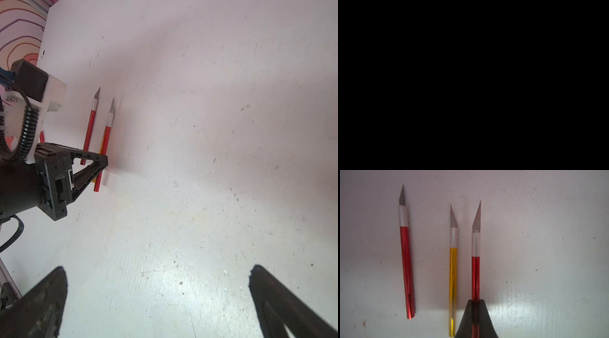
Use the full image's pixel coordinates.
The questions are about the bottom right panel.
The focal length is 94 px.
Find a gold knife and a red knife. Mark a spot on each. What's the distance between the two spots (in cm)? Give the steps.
Gold knife: at (453, 280), depth ≈ 10.1 cm
Red knife: at (406, 262), depth ≈ 10.0 cm
Difference across the image ≈ 5.2 cm
Depth difference = 10.1 - 10.0 = 0.1 cm
Straight-line distance = √(difference across the image² + depth difference²) = √(5.2² + 0.1²) = 5.2 cm
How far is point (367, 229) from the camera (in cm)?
10.2
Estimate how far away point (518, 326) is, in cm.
10.7
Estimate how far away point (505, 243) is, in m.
0.102
